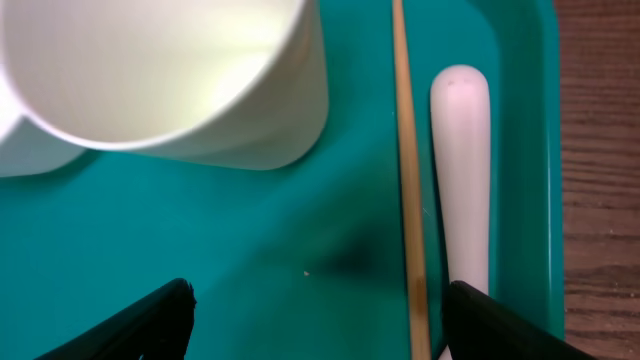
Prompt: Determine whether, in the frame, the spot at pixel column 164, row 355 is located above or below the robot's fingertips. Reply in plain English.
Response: The spot at pixel column 164, row 355 appears below the robot's fingertips in the frame.

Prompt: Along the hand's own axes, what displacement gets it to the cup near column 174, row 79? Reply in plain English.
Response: 5.4 cm to the left, 5.4 cm up and 5.5 cm forward in the gripper frame.

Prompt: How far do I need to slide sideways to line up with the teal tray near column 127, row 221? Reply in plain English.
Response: 9.4 cm to the left, roughly.

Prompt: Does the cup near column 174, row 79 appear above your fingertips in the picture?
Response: Yes.

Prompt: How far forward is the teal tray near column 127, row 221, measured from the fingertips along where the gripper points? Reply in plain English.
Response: 6.3 cm.

